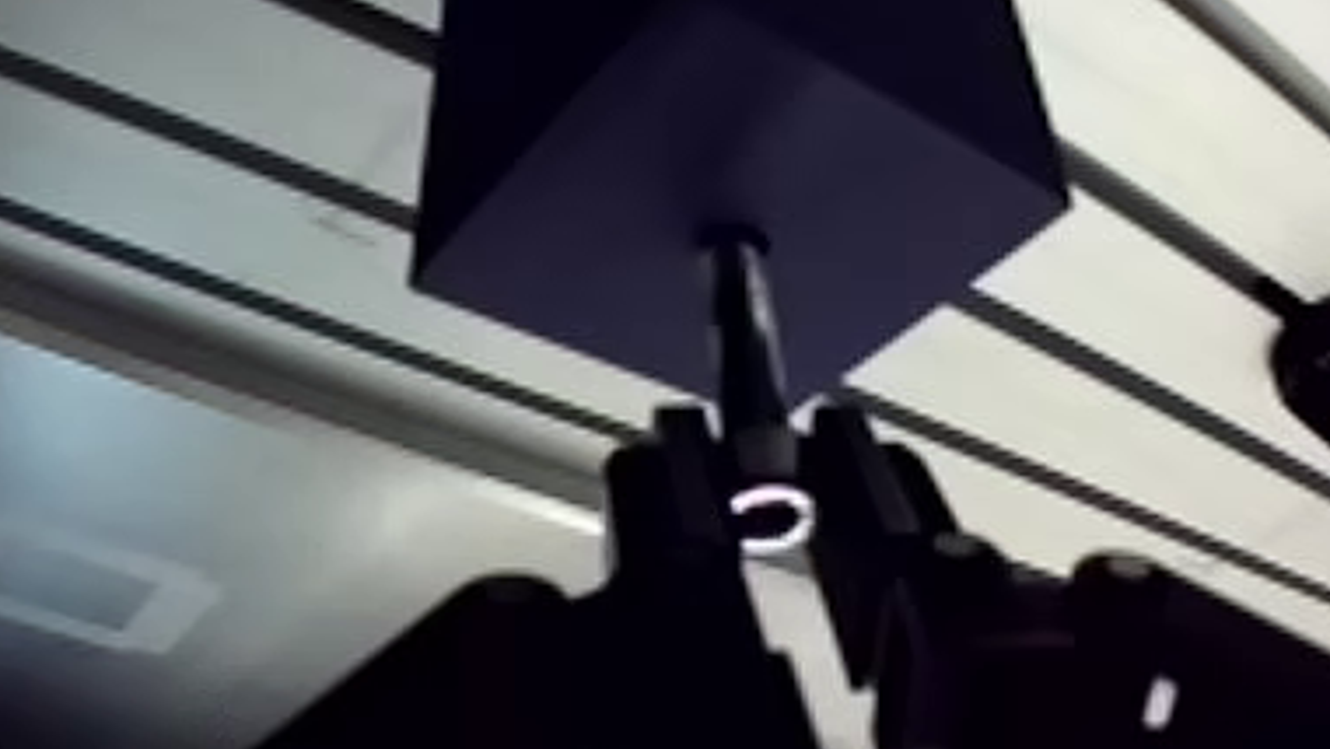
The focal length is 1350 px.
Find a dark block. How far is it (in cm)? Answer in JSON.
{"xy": [736, 54], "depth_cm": 17.0}
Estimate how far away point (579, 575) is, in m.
0.43
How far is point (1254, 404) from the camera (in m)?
0.35
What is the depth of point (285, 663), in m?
0.50
